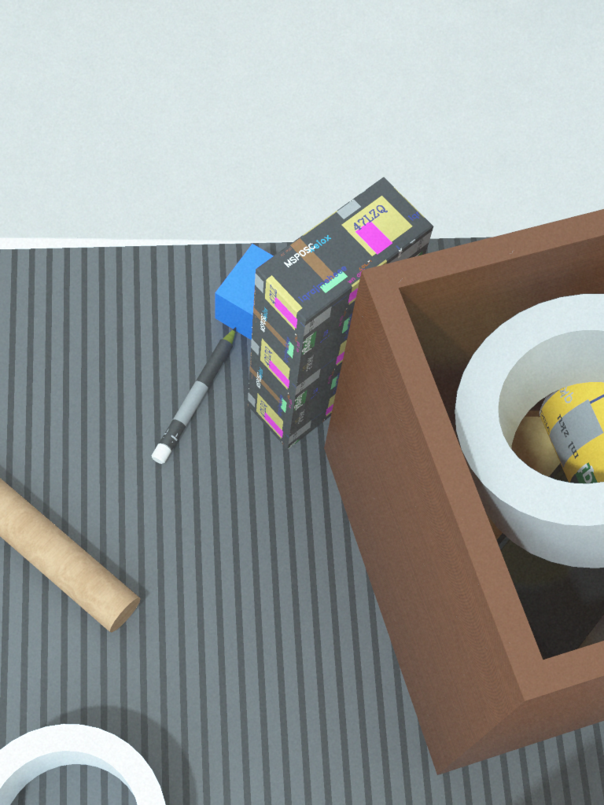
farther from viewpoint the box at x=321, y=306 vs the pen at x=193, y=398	The pen.
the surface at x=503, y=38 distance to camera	75.6in.
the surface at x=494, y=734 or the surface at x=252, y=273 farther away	The surface at x=252, y=273.
